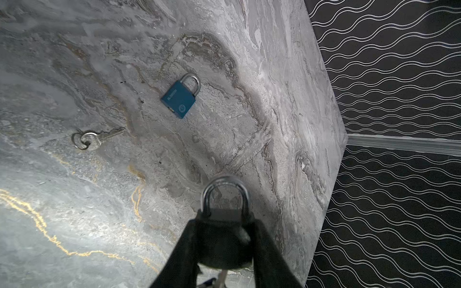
A hand sweeping in sideways from the right side of the frame would come level with which one first, the key seen at column 90, row 137 or the silver shackle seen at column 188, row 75?
A: the key
B: the silver shackle
Answer: B
A shout from the camera bounces off each object. Which of the blue padlock seen at column 178, row 99 or the dark padlock seen at column 224, row 248 sends its echo back slower?
A: the blue padlock
B: the dark padlock
Answer: A
When passing the dark padlock seen at column 224, row 248 over to the key seen at column 90, row 137, does the object travel rightward in the photo?
A: no
B: yes
Answer: A
If you ran a tape measure from the lens to each object, which of the dark padlock seen at column 224, row 248 or the silver shackle would give the smaller reading?
A: the dark padlock
B: the silver shackle
Answer: A
